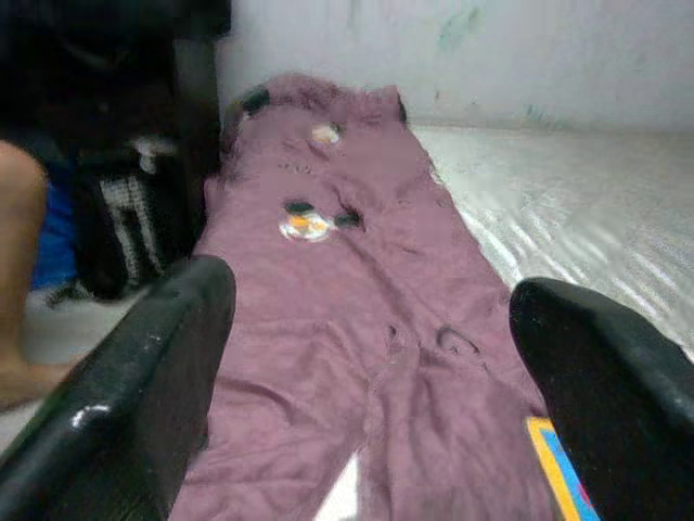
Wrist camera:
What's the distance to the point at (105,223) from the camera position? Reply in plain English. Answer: The estimated depth of the point at (105,223) from the camera is 106.7 centimetres.
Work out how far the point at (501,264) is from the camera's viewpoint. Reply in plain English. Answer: The distance between the lens and the point at (501,264) is 66.2 centimetres.
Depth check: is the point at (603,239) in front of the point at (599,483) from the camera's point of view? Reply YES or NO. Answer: NO
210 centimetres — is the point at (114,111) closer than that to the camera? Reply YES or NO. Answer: YES
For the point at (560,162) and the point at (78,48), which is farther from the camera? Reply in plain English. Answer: Of the two, the point at (560,162) and the point at (78,48), the farther is the point at (560,162).
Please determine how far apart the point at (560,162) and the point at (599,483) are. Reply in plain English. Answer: A straight line from the point at (560,162) to the point at (599,483) would be 120.3 centimetres long.
